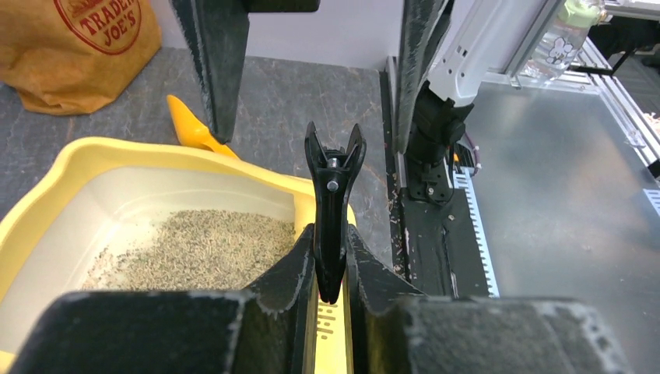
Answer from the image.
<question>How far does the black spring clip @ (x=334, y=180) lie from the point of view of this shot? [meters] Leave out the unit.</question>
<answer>0.127</answer>
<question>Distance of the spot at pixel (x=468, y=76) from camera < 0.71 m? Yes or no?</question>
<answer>Yes</answer>
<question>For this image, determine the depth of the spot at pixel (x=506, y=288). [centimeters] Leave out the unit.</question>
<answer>47.9</answer>
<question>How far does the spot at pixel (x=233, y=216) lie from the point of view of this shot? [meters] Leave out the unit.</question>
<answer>0.493</answer>
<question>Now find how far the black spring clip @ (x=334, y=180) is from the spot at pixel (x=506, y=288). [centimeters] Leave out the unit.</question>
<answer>45.4</answer>
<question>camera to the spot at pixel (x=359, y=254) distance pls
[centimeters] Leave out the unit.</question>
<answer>10.4</answer>
